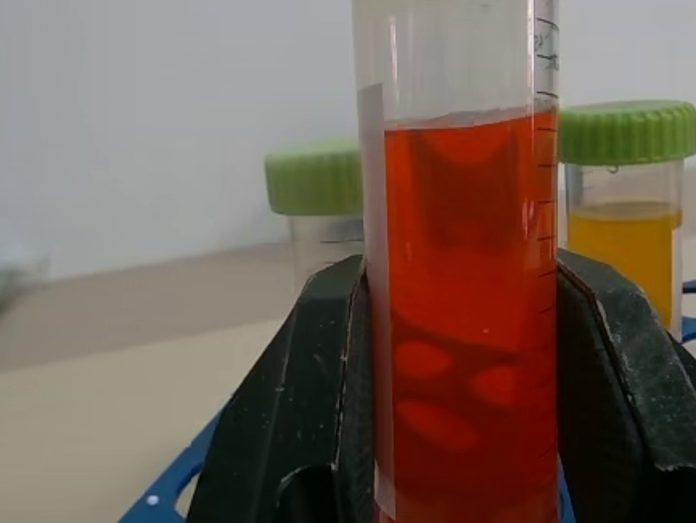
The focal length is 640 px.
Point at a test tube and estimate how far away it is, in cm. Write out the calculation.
Location: (624, 150)
Edges: (568, 218), (682, 218)
Size in the image = 682 − 568 = 114 px
Actual size ≈ 2.8 cm
Distance = focal length × actual size / size in the image = 640 × 2.8 / 114 = 15.7 cm
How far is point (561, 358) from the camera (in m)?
0.09
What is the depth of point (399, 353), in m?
0.08
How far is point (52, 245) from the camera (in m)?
0.52
